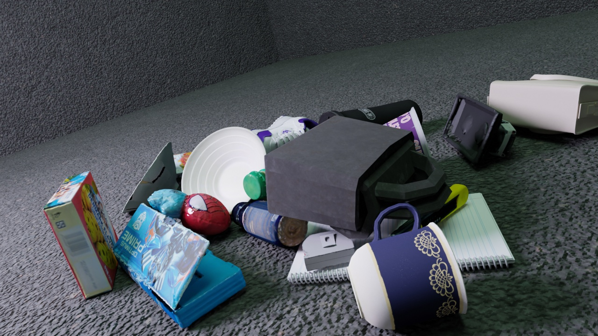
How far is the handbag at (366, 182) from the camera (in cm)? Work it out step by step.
Edges: (264, 158), (447, 199)
Real span ~ 24.2 cm
Span in the image = sqrt((447 - 264)**2 + (199 - 158)**2) = 188 px
Focal length ~ 430 px
Distance = focal length * real span / span in the image = 430 * 24.2 / 188 = 55.4 cm
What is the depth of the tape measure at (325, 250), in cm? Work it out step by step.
Edges: (304, 253), (353, 244)
Real span ~ 6.1 cm
Span in the image = sqrt((353 - 304)**2 + (253 - 244)**2) = 50 px
Distance = focal length * real span / span in the image = 430 * 6.1 / 50 = 52.5 cm
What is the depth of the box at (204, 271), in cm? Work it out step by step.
Edges: (135, 210), (225, 300)
Real span ~ 17.0 cm
Span in the image = sqrt((225 - 135)**2 + (300 - 210)**2) = 127 px
Distance = focal length * real span / span in the image = 430 * 17.0 / 127 = 57.6 cm
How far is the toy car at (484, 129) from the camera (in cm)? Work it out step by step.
Edges: (447, 120), (510, 148)
Real span ~ 12.1 cm
Span in the image = sqrt((510 - 447)**2 + (148 - 120)**2) = 69 px
Distance = focal length * real span / span in the image = 430 * 12.1 / 69 = 75.4 cm
